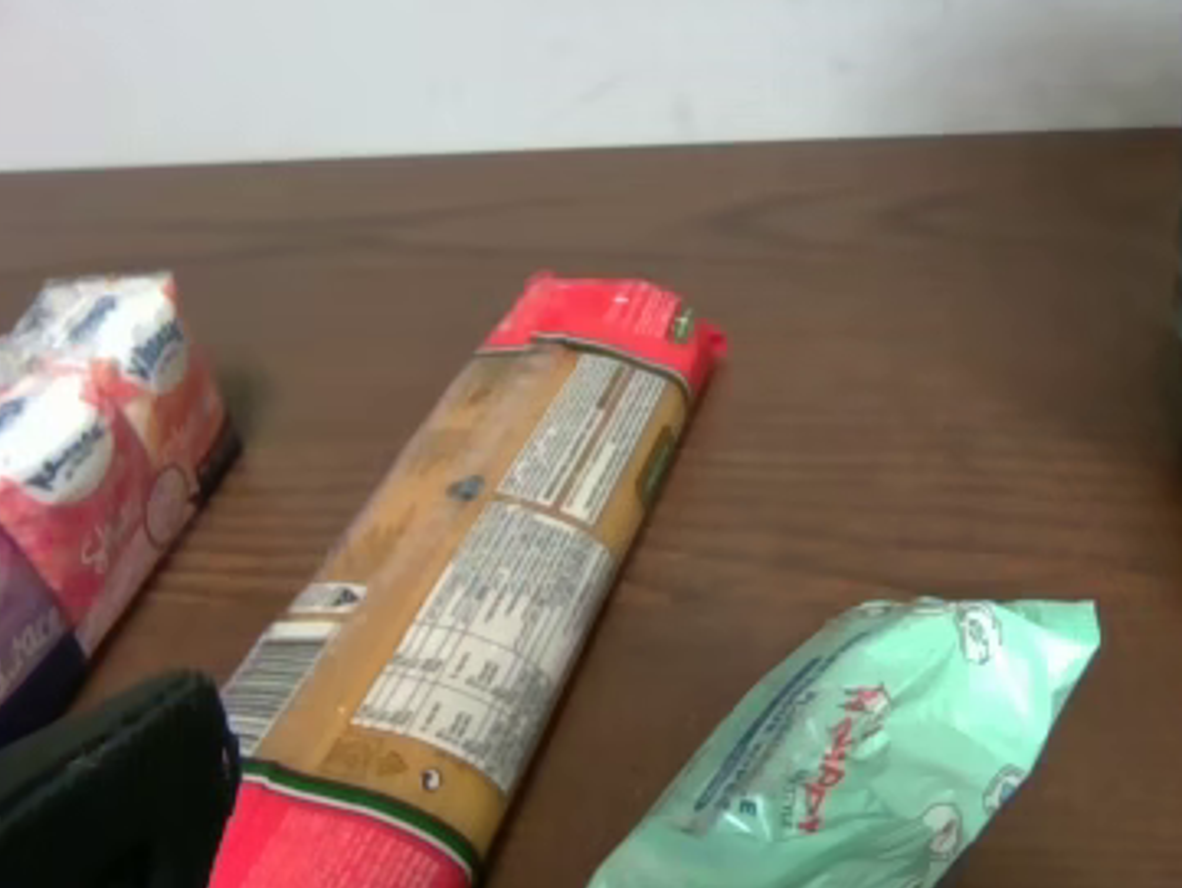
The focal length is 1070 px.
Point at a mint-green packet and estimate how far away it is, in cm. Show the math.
Location: (869, 755)
Edges: (740, 705), (940, 874)
Size in pixels = sqrt((940 - 740)^2 + (874 - 705)^2) = 262 px
Physical size: about 5.5 cm
Depth = focal length * physical size / size in pixels = 1070 * 5.5 / 262 = 22.5 cm
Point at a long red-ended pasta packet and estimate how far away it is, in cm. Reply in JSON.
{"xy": [394, 686], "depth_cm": 26.7}
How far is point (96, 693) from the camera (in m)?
0.310
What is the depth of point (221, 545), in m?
0.359
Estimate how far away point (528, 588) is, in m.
0.297
